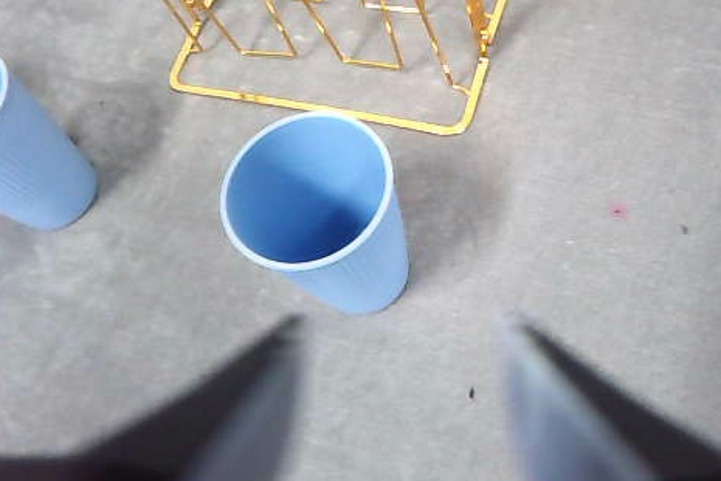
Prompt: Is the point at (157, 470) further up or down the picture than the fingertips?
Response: down

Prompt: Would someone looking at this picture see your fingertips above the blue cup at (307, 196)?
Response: no

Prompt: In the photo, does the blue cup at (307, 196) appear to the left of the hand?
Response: yes

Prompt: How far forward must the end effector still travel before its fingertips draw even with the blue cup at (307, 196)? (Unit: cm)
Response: 26.0 cm

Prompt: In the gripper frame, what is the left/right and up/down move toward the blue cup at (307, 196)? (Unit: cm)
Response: left 6.1 cm, down 7.0 cm

